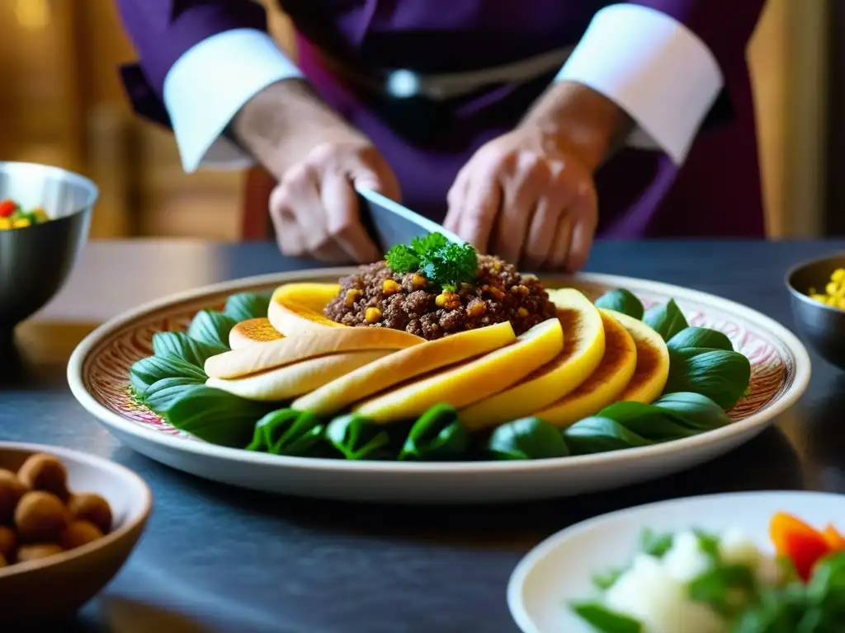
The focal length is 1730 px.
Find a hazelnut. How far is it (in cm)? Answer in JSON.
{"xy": [40, 517], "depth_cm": 73.5}
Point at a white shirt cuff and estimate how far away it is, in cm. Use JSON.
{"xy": [648, 73], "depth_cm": 142.3}
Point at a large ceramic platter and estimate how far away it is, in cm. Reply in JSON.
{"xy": [427, 481], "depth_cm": 83.2}
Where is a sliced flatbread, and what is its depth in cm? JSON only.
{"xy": [403, 367], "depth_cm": 89.1}
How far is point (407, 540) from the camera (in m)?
0.839
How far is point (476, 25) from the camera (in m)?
1.491
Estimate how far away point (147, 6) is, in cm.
150.6
